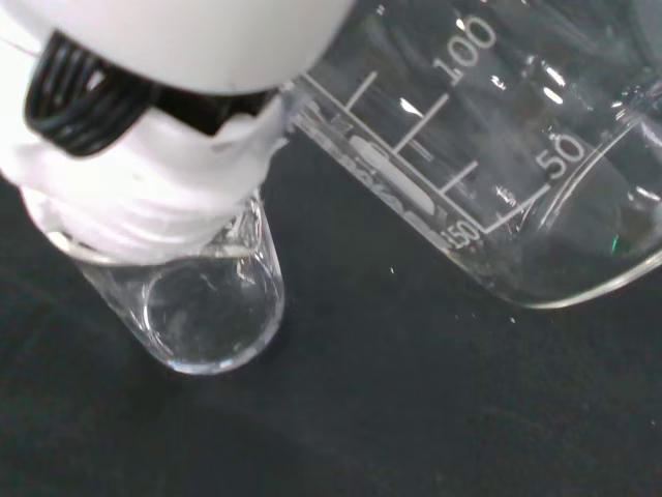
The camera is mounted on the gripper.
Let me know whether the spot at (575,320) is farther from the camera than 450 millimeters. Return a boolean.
False
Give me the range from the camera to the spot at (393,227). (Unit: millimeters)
Roughly 297 millimeters
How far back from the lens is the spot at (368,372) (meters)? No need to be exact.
Roughly 0.26 meters
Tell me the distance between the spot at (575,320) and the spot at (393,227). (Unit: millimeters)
Roughly 89 millimeters
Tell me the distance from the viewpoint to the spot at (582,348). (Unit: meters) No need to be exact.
Roughly 0.26 meters
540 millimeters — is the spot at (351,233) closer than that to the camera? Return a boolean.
True
